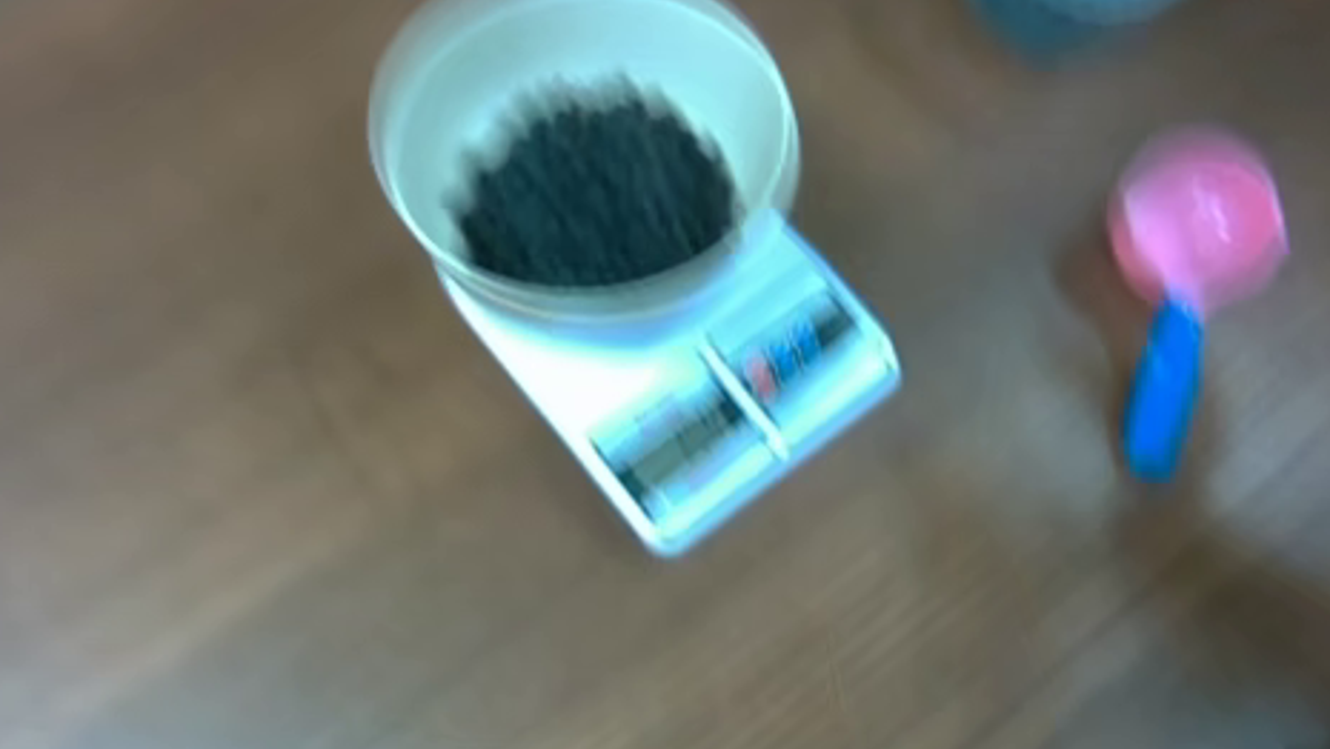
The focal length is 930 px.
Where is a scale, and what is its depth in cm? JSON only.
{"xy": [690, 410], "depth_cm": 42.2}
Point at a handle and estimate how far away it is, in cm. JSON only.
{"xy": [1168, 378], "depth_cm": 43.6}
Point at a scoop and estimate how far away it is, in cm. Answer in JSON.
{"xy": [1194, 221], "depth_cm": 46.0}
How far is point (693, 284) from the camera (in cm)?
36.4
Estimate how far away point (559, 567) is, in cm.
42.0
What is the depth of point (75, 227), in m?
0.465
